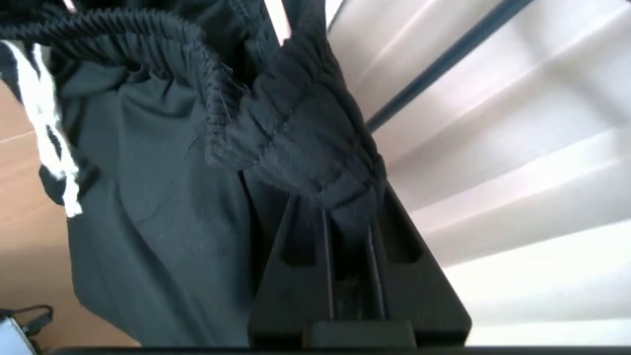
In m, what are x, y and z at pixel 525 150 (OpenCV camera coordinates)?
(0.381, -0.055, 0.570)

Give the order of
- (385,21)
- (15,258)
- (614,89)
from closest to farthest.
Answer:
(614,89) → (385,21) → (15,258)

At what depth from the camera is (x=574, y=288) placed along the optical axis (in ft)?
2.01

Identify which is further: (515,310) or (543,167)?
(515,310)

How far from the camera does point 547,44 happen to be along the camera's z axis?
493 mm

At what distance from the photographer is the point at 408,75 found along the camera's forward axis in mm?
654

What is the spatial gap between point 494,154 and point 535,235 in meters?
0.18

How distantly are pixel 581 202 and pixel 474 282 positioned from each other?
12.68 inches

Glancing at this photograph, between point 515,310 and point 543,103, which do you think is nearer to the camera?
point 543,103

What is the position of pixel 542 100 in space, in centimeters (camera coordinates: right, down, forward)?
(37.9, -13.5, 52.4)

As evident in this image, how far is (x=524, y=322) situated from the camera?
28.62 inches

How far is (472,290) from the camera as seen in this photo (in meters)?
0.79

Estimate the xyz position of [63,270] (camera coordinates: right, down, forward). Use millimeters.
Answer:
(-721, 257, 906)

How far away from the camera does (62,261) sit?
35.98 inches

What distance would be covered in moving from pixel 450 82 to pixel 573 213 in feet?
1.05

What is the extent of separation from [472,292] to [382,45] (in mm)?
629

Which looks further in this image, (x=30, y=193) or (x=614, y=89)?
(x=30, y=193)

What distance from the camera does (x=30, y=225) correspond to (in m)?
0.90

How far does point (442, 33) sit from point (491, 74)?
11.5cm

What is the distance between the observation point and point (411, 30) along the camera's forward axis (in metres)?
0.61

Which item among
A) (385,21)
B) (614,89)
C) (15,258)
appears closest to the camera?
(614,89)

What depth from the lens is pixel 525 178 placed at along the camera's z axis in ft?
1.93

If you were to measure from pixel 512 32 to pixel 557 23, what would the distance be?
59 millimetres
